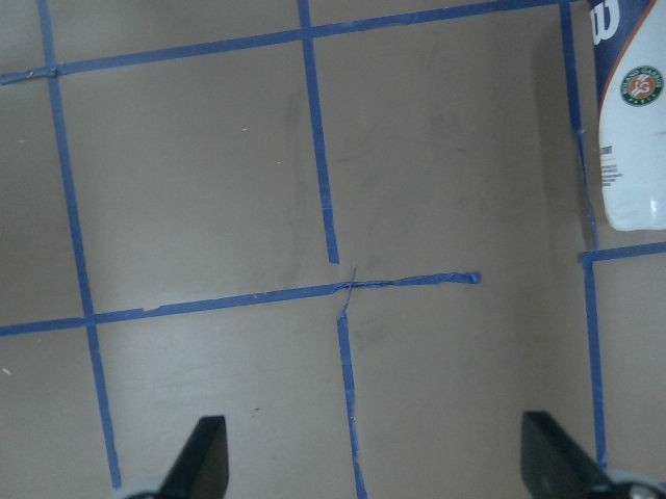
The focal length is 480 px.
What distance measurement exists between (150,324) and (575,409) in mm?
424

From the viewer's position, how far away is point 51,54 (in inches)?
17.72

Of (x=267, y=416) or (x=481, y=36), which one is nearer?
(x=481, y=36)

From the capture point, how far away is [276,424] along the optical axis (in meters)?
0.479

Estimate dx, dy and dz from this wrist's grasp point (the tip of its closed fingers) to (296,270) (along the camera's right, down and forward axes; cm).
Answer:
(-4.9, -3.9, 30.5)

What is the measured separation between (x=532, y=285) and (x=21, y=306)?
0.497m

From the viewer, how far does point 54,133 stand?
45.7cm

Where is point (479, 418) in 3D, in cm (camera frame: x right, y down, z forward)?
(14.2, 16.4, 47.5)

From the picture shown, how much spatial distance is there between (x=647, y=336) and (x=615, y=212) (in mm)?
139

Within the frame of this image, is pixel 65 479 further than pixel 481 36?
Yes

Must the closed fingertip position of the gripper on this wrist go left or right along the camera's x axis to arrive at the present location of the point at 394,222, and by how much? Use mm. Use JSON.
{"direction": "right", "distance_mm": 45}

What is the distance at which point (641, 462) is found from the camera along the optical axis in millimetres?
475

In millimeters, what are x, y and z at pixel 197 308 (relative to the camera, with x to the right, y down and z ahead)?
(-133, 55, 469)

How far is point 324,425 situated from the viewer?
0.478m

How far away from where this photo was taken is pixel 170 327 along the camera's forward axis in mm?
472

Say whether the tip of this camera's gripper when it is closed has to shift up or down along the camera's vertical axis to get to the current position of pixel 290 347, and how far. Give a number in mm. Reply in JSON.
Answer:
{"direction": "down", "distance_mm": 36}

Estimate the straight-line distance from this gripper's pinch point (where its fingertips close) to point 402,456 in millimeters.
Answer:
356

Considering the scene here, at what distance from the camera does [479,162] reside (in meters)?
0.453

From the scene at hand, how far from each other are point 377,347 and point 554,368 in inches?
6.81

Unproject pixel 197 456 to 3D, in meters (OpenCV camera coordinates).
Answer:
(-0.034, 0.052, 0.121)

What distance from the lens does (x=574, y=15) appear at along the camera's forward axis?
0.440 metres

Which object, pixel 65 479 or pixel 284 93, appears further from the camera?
pixel 65 479

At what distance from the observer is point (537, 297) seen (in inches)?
18.25

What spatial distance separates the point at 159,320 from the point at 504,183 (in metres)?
0.356
